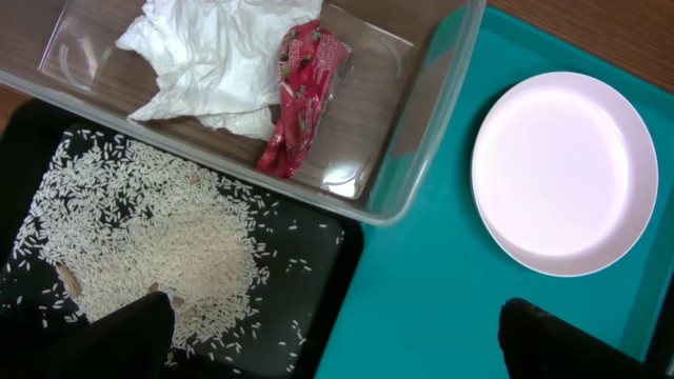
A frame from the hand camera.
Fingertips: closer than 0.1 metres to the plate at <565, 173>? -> Nope.
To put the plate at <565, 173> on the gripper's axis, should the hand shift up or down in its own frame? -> Down.
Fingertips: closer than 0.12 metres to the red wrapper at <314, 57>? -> Nope.
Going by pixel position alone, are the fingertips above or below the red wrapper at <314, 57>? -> Below.
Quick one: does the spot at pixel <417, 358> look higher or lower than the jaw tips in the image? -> Lower.
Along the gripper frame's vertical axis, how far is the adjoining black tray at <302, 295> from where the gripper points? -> 0.142 metres down.
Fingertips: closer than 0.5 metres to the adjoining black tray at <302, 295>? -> Yep.
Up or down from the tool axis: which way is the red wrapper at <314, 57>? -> Up.
